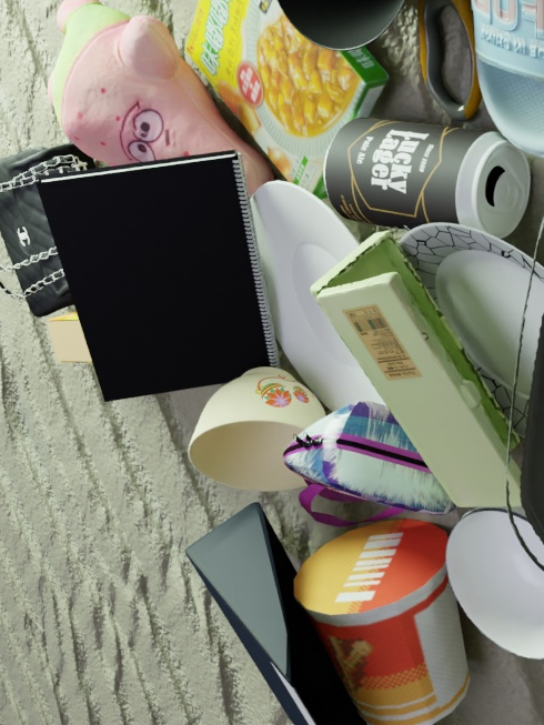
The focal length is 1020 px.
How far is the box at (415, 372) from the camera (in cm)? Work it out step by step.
Opposite edges: (351, 253), (521, 510)
Actual size ≈ 20.4 cm
Size in pixels = √((521 − 351)² + (510 − 253)²) = 308 px
Distance = focal length × actual size / size in pixels = 1020 × 20.4 / 308 = 67.6 cm
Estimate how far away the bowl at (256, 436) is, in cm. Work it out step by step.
Opposite edges: (199, 416), (325, 415)
Actual size ≈ 10.4 cm
Size in pixels = √((325 − 199)² + (416 − 415)²) = 126 px
Distance = focal length × actual size / size in pixels = 1020 × 10.4 / 126 = 84.2 cm
